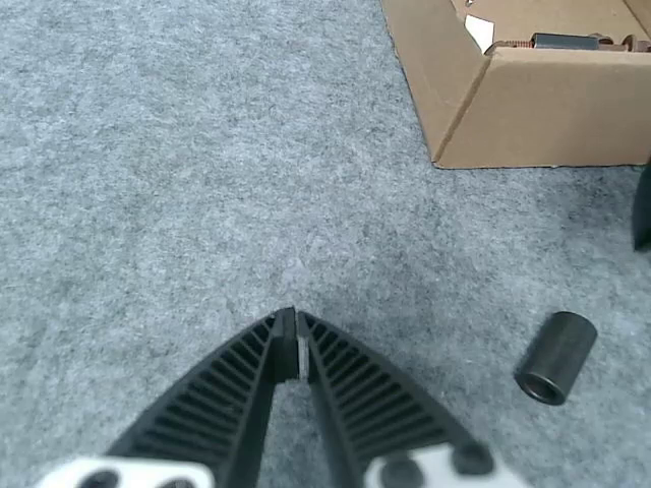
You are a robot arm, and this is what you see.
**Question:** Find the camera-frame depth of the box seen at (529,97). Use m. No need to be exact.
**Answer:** 0.17

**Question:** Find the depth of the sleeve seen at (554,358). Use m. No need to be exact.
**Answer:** 0.16

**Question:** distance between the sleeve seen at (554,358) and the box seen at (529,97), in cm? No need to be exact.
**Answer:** 9

